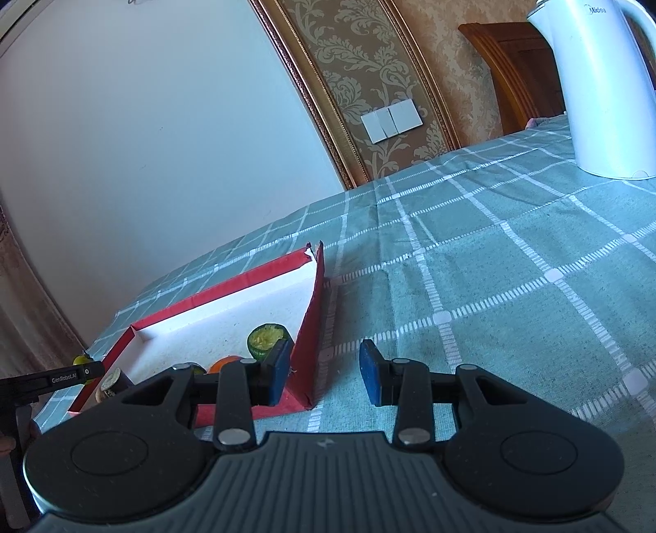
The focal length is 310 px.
- 3D distance between the point at (x=226, y=125) and the point at (x=298, y=87): 23.9 cm
- depth order the point at (x=272, y=62) vs the point at (x=477, y=386) - farther: the point at (x=272, y=62)
- proximity winner the point at (x=419, y=208) vs the point at (x=298, y=87): the point at (x=419, y=208)
- Distance (the point at (x=182, y=313), the point at (x=419, y=208)): 34.3 cm
- the point at (x=182, y=313) range from camera: 37.6 cm
- depth of the point at (x=226, y=125): 79.5 cm
- distance from camera to the point at (x=347, y=44): 69.4 cm
